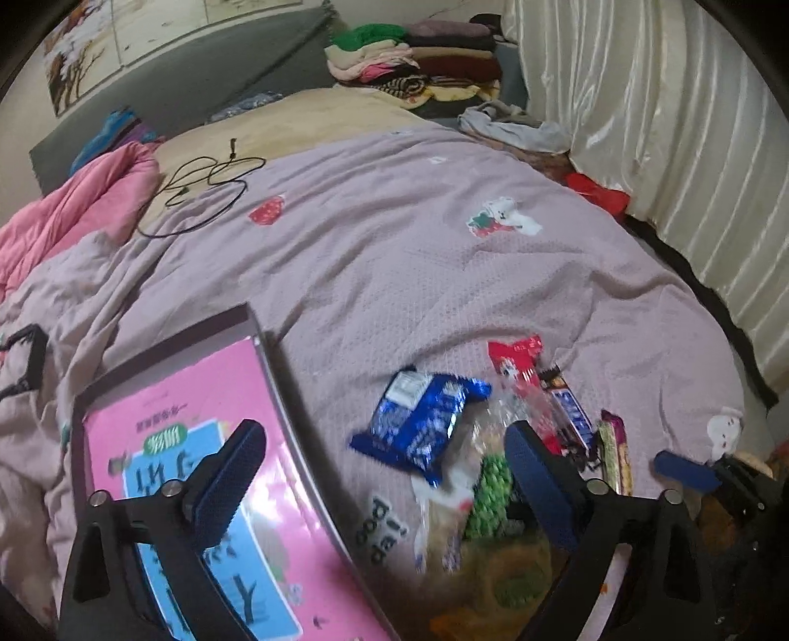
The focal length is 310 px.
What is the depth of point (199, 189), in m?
0.483
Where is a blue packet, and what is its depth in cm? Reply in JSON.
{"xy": [424, 429], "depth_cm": 16.0}
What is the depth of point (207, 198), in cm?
40.8
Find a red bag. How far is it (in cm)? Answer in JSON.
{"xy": [597, 193], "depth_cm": 95.1}
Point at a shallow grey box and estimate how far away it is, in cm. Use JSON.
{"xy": [233, 378], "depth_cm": 21.0}
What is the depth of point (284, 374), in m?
0.216
